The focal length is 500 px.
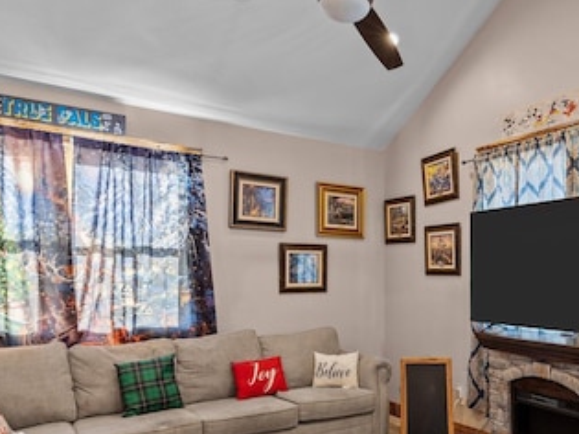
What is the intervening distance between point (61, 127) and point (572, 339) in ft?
12.7

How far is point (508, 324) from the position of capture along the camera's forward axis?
3.22 meters

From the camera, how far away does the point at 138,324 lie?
165 inches

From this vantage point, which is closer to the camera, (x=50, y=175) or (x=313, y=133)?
(x=50, y=175)

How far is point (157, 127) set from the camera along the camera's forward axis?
4526 mm

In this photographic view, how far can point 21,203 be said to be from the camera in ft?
13.1

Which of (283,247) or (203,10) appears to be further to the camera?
(283,247)

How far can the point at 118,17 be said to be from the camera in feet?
12.3

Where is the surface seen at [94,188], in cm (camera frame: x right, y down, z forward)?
(-137, -18, 420)

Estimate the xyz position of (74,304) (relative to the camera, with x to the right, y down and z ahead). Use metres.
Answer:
(-1.48, 0.65, 4.01)

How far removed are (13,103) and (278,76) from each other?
1831mm

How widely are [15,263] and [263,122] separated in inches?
86.5

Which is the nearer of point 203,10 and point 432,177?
point 203,10

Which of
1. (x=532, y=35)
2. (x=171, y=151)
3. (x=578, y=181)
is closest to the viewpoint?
(x=578, y=181)

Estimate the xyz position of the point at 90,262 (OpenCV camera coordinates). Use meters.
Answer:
(-1.39, 0.36, 4.10)

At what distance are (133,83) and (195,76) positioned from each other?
45 cm

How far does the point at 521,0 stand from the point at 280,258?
293 centimetres

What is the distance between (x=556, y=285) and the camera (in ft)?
9.40

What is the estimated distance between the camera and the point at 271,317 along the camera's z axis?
15.4ft

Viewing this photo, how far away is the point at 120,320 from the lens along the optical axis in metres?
4.12

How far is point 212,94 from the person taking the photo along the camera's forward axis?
447 cm

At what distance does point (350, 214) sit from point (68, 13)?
8.81ft

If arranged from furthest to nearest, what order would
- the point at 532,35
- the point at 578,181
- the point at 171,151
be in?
the point at 171,151 > the point at 532,35 > the point at 578,181
